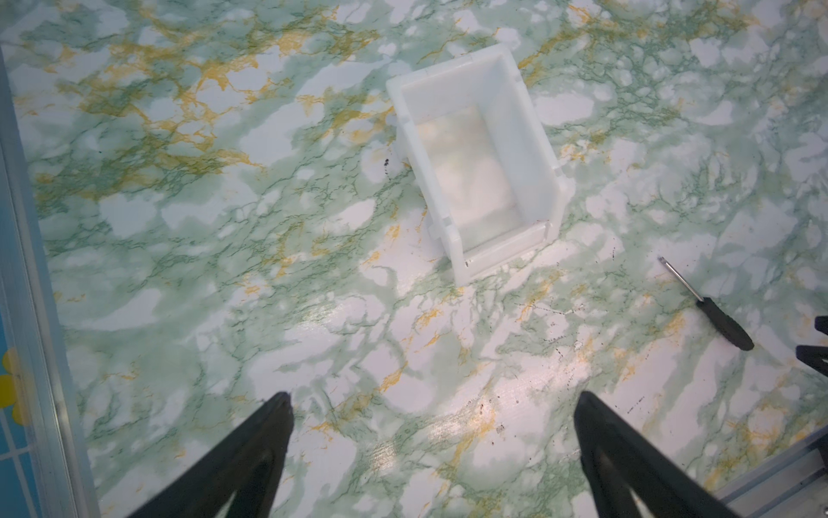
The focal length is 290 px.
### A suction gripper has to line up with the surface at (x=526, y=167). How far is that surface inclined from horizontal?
approximately 89°

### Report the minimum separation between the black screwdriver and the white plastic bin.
approximately 16.7 centimetres

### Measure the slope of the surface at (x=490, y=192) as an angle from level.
approximately 1°

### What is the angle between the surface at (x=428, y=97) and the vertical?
approximately 0°

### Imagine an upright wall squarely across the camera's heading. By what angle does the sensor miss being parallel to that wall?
approximately 84°

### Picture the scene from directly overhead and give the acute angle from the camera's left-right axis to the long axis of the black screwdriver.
approximately 46°

